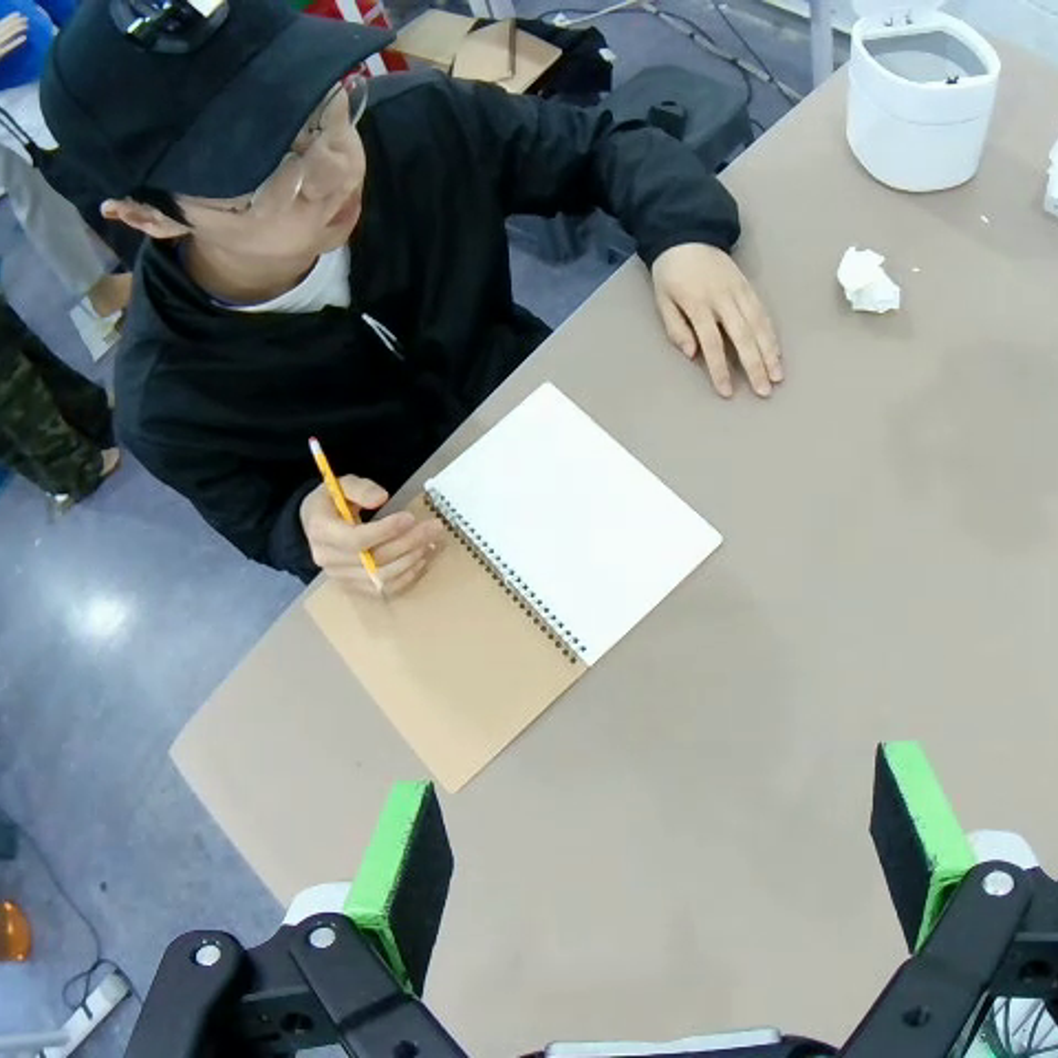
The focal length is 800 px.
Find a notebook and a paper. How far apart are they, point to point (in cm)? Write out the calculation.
Notebook: at (569, 541), depth ≈ 61.4 cm
Paper: at (871, 292), depth ≈ 63.4 cm
Gap in the image plane ≈ 33.5 cm
Depth gap = 63.4 - 61.4 = 2.0 cm
Straight-line distance = sqrt(gap in the image plane^2 + depth gap^2) = sqrt(33.5^2 + 2.0^2) = 33.6 cm
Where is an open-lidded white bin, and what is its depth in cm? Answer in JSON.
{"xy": [891, 131], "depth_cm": 62.9}
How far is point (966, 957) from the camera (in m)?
0.075
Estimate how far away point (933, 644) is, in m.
0.538
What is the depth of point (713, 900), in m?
0.503
